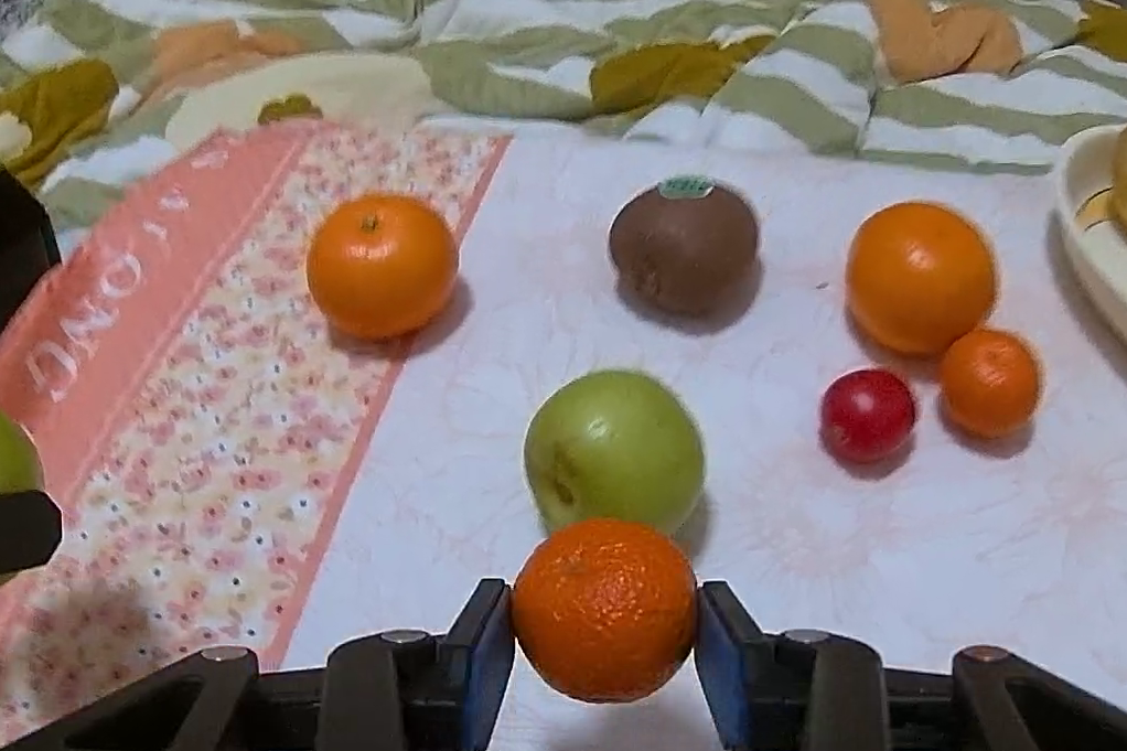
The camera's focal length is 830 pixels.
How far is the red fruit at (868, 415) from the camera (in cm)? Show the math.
Physical size ~ 3.1 cm
Endpoints: (868, 368), (868, 463)
Apparent size = 463 - 368 = 95 px
Depth = focal length * physical size / apparent size = 830 * 3.1 / 95 = 27.1 cm
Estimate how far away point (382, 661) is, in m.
0.094
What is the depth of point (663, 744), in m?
0.207
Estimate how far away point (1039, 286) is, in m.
0.317
